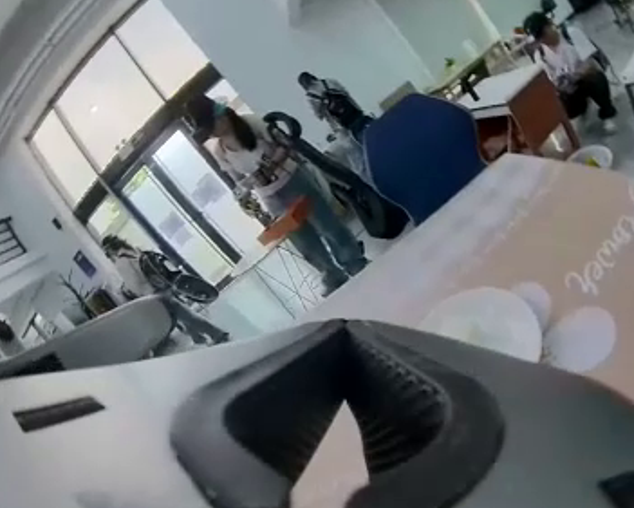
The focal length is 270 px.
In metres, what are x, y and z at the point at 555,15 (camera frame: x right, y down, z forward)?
(4.219, -3.969, 2.512)

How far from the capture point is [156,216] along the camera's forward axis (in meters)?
3.874

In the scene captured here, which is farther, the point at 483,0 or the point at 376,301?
the point at 483,0

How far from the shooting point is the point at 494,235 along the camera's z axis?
1.155 ft

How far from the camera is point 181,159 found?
12.135 feet

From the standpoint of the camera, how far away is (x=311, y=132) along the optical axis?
3379 millimetres

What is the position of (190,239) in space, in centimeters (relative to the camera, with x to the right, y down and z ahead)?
(-189.7, -16.1, 402.5)

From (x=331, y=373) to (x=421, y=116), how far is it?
3.244 ft

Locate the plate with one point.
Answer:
(486, 322)

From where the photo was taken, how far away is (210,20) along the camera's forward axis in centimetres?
274.8

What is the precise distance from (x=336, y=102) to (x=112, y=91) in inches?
144.80

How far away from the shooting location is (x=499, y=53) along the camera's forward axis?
8.335 ft

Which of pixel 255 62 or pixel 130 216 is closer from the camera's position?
pixel 255 62

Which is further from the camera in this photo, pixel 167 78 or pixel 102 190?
pixel 102 190

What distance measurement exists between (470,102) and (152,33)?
4.419 m

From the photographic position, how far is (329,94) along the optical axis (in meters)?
2.306

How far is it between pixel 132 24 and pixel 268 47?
7.557 feet

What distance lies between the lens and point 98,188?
3636 millimetres
